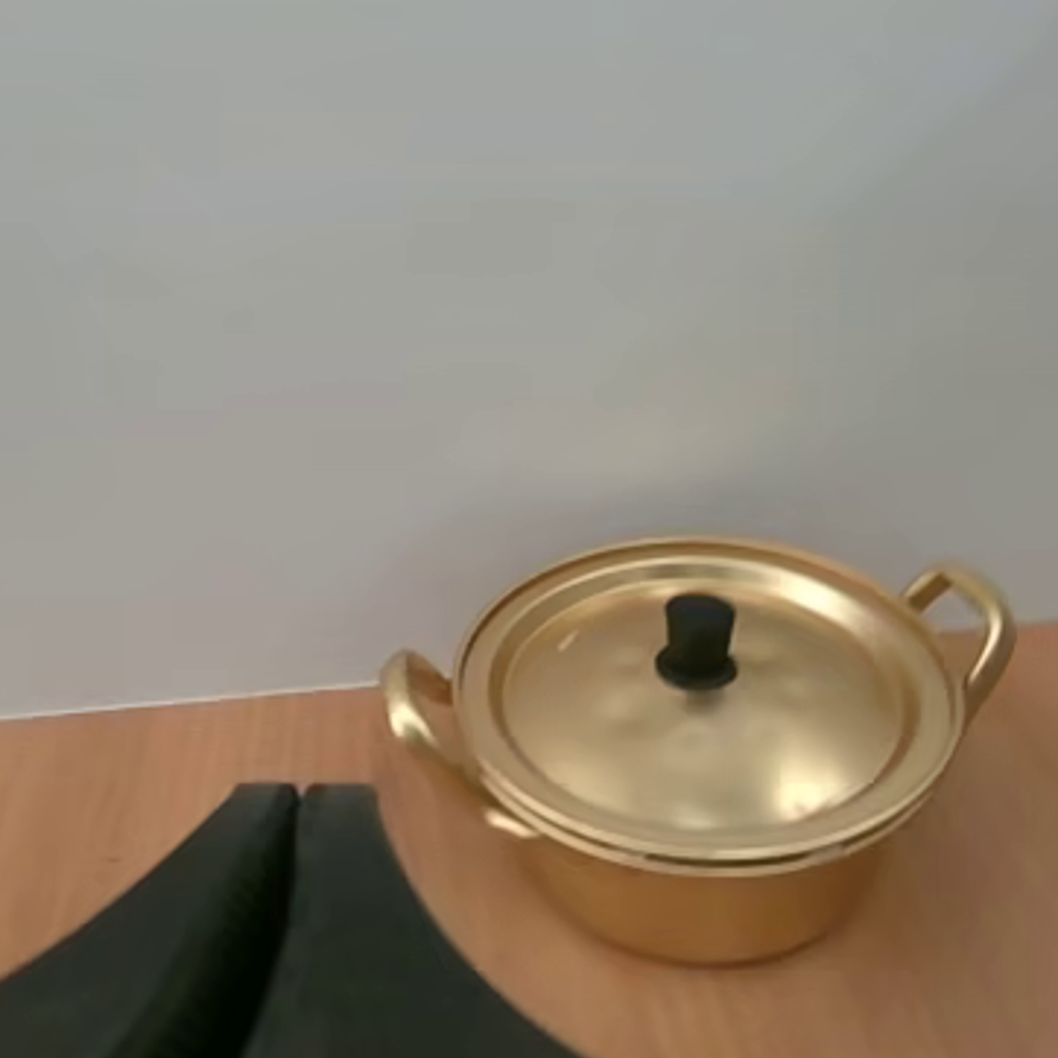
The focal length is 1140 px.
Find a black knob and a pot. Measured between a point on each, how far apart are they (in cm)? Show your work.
Black knob: at (694, 659), depth ≈ 38.0 cm
Pot: at (702, 726), depth ≈ 37.2 cm
Offset in the image plane ≈ 2.1 cm
Depth offset = 38.0 - 37.2 = 0.8 cm
Straight-line distance = sqrt(offset in the image plane^2 + depth offset^2) = sqrt(2.1^2 + 0.8^2) = 2.2 cm
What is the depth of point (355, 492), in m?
0.469
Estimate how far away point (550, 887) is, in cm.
38.8
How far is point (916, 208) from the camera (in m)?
0.413
